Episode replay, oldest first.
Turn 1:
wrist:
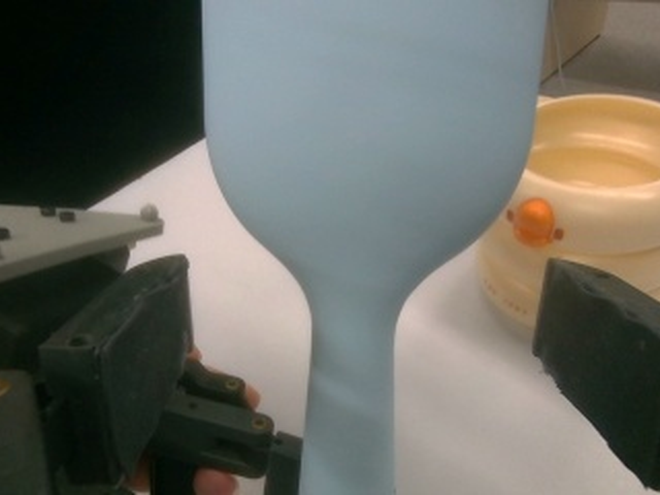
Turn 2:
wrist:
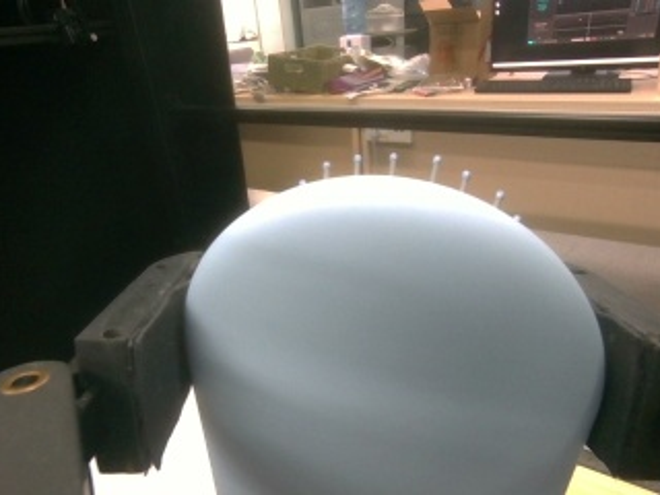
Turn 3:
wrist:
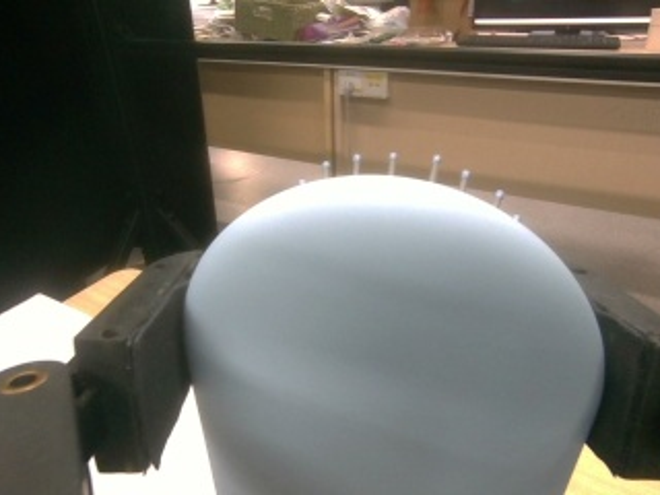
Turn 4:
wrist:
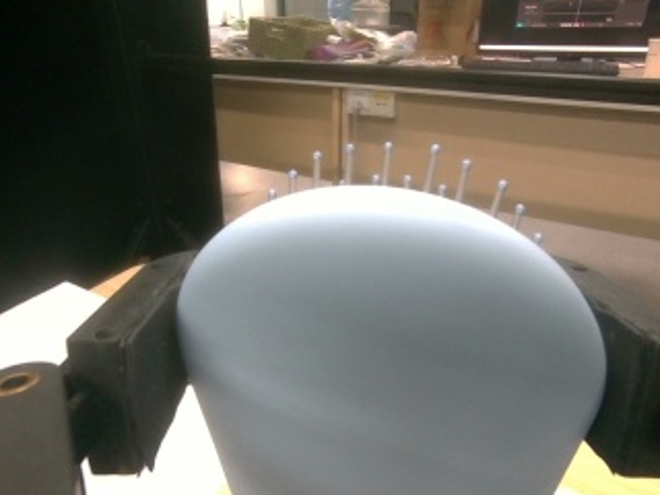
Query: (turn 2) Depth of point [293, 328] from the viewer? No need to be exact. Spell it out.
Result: seven centimetres
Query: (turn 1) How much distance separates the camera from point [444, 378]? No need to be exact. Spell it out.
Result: twenty-five centimetres
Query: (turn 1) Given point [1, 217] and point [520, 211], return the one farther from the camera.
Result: point [520, 211]
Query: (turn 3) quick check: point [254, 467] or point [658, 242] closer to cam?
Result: point [254, 467]
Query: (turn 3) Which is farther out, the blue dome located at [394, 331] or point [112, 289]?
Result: point [112, 289]
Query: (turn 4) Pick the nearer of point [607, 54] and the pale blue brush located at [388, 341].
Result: the pale blue brush located at [388, 341]
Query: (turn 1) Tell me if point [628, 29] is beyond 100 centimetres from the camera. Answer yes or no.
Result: yes
